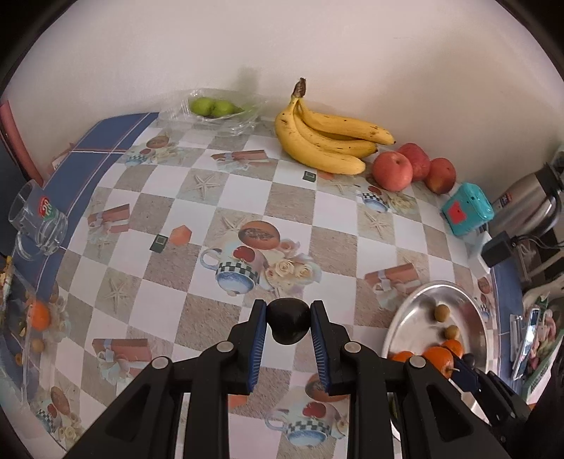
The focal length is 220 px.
1. The spot at 336,317 — depth (centimetres)?
24.1
2. Using depth, how far is the spot at 336,317 from the spot at 200,341 (centimetres)?
15.7
3. What's the depth to the spot at 114,154 (centimetres)?
31.1
